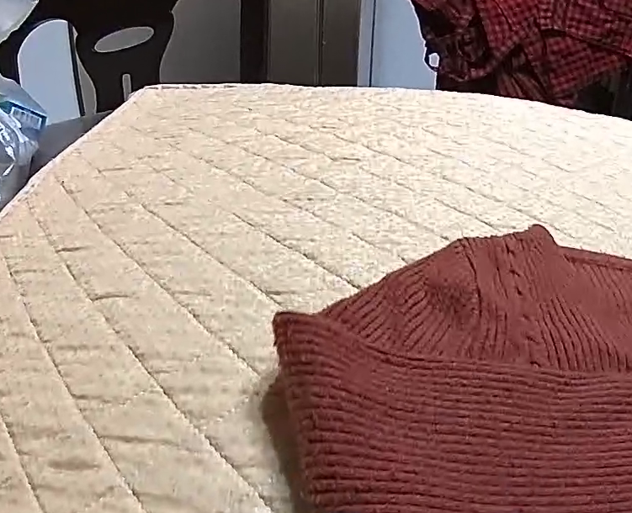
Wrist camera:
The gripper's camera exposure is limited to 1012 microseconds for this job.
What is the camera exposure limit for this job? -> 1012 microseconds
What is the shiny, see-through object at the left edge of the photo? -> It appears to be a clear plastic bag.
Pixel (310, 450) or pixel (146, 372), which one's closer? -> pixel (310, 450)
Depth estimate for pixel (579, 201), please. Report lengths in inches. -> 11.4
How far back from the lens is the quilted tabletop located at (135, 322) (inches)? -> 8.2
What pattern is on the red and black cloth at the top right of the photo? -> It has a checked, plaid-like pattern.
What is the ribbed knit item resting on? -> It is resting on a cream quilted surface.
